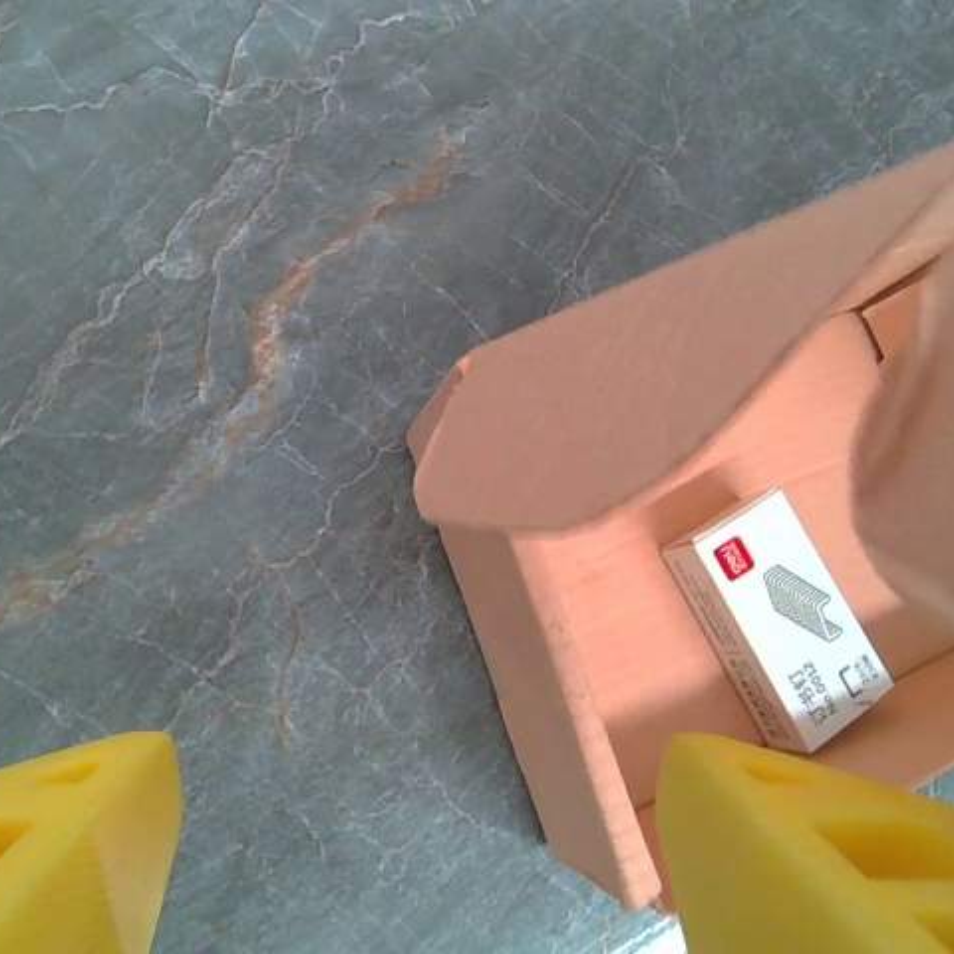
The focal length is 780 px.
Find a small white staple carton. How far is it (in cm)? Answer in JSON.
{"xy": [782, 617], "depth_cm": 18.2}
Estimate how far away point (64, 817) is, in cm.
6.9
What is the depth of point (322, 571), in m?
0.175
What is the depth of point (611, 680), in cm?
18.5
